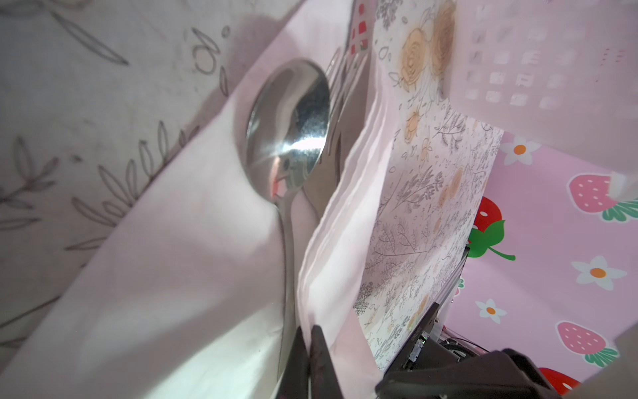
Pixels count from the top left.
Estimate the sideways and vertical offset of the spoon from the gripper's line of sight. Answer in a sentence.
Translate 0.7 centimetres to the left and 7.6 centimetres up.
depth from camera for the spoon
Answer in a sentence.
It's roughly 7.4 centimetres from the lens.
